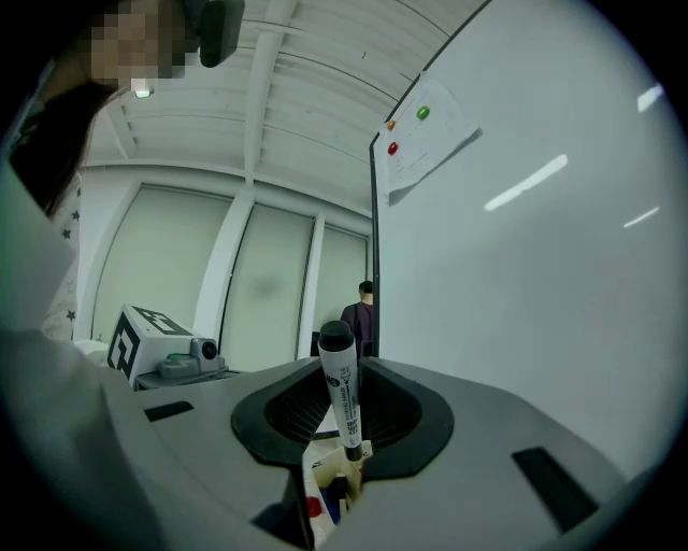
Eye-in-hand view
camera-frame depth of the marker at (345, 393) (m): 0.1
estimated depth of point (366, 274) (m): 2.2
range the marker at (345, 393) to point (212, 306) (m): 1.7
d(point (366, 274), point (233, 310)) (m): 1.6
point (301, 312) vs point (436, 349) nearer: point (436, 349)
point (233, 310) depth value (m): 1.5
